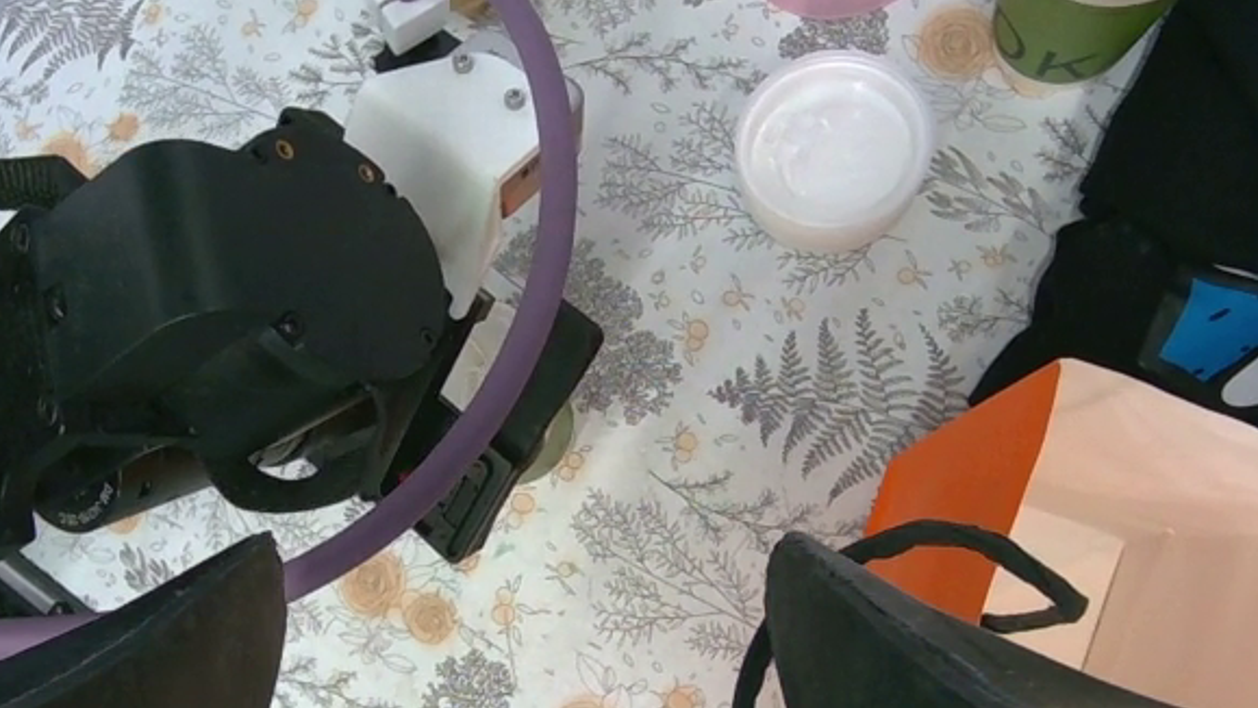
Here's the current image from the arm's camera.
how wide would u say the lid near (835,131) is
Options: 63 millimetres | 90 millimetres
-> 90 millimetres
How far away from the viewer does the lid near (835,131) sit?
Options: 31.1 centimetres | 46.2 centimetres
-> 46.2 centimetres
